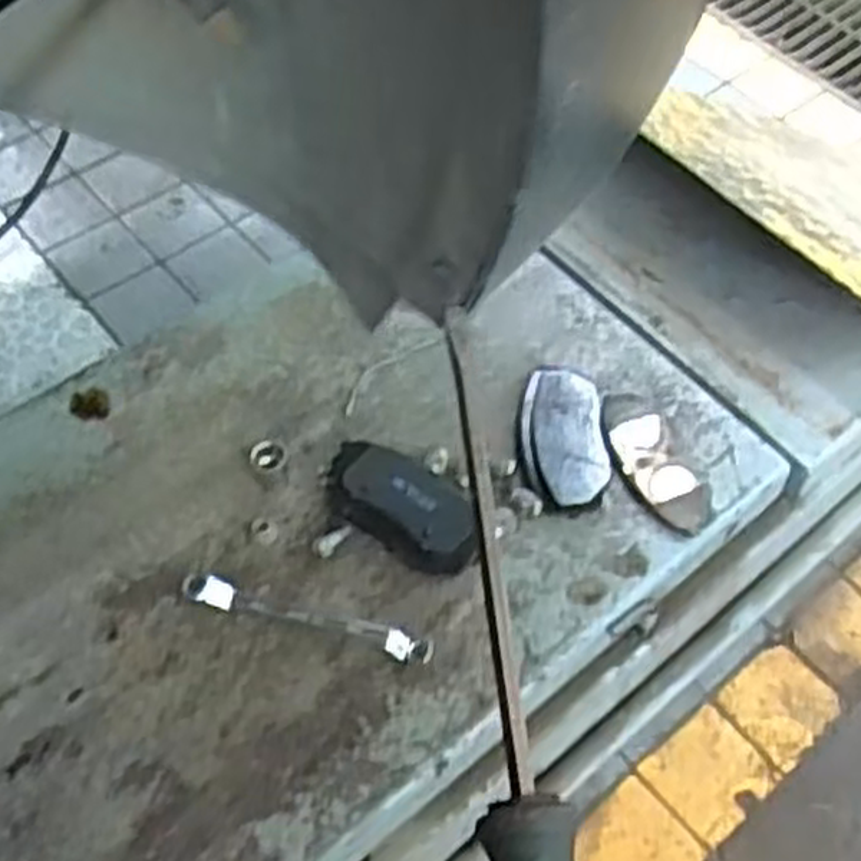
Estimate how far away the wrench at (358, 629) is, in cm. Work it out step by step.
Edges: (182, 583), (432, 655)
Real size parallel to the image plane ≈ 19.4 cm
Size in pixels = √((432 − 182)² + (655 − 583)²) = 260 px
Focal length ≈ 1060 px
Distance = focal length × real size / size in pixels = 1060 × 19.4 / 260 = 79.1 cm
